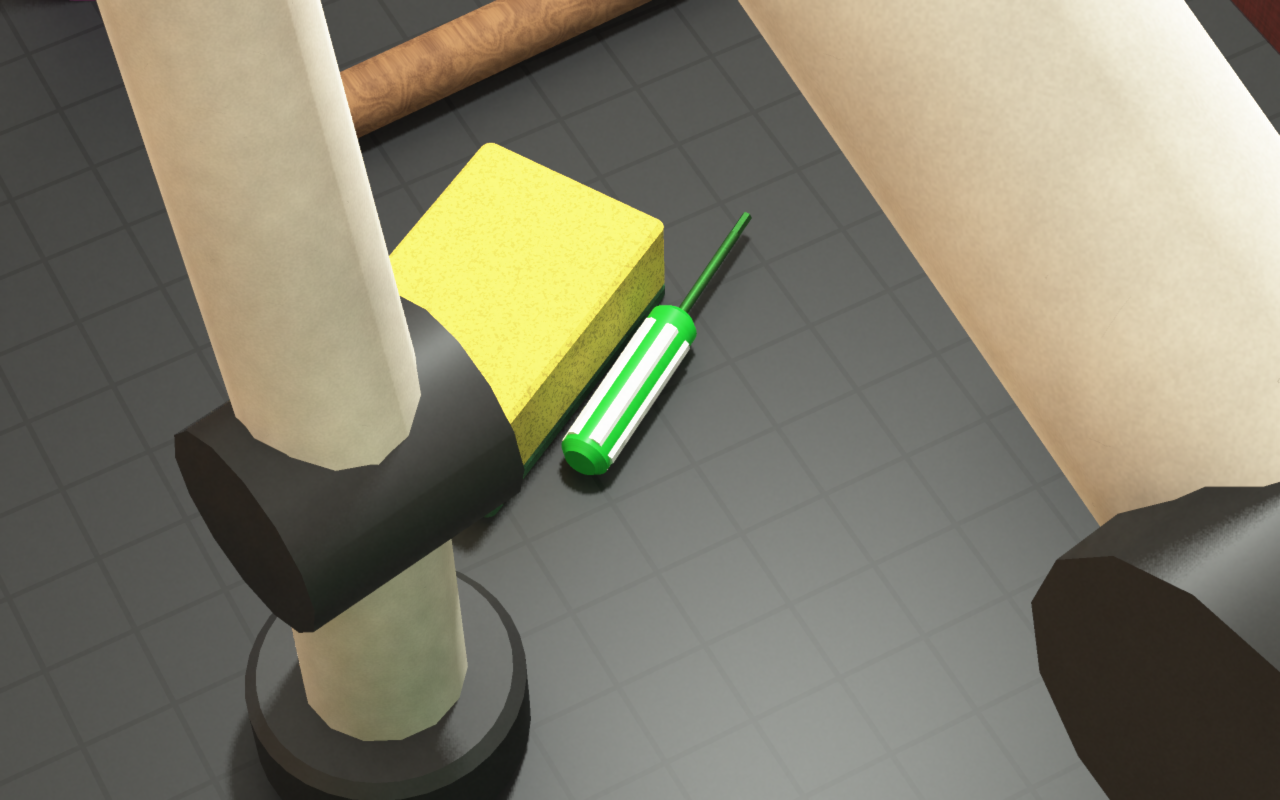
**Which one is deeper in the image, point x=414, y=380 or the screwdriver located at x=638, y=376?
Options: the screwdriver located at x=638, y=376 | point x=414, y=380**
the screwdriver located at x=638, y=376

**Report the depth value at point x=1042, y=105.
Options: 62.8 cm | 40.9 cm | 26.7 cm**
40.9 cm

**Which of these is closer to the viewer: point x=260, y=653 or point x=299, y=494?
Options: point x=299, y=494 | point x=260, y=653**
point x=299, y=494

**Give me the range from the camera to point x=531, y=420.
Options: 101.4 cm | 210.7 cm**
101.4 cm

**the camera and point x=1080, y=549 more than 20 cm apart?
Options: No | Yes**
Yes

